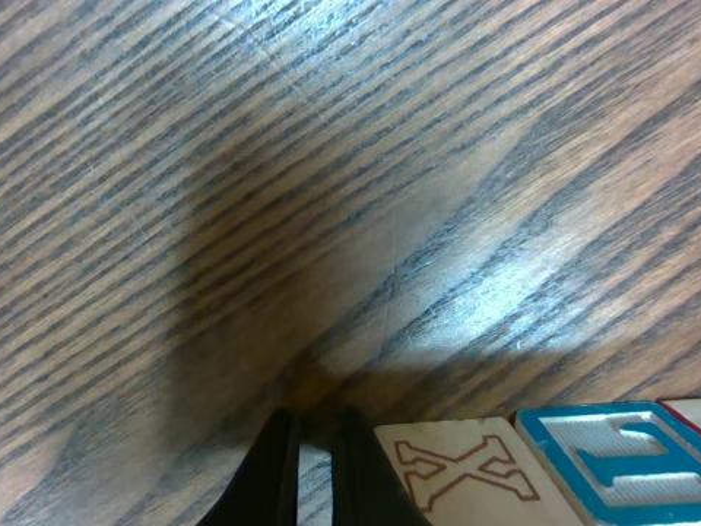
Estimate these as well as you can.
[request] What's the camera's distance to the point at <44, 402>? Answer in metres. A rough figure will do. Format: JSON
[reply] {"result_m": 0.09}
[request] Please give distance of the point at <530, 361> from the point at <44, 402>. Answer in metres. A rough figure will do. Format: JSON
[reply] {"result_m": 0.10}
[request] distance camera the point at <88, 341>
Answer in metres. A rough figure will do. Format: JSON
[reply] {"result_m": 0.09}
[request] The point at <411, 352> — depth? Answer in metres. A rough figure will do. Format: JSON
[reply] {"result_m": 0.09}
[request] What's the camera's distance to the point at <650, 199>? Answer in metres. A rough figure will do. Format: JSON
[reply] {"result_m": 0.09}
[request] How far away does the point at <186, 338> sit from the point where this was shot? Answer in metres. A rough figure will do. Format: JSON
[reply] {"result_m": 0.09}
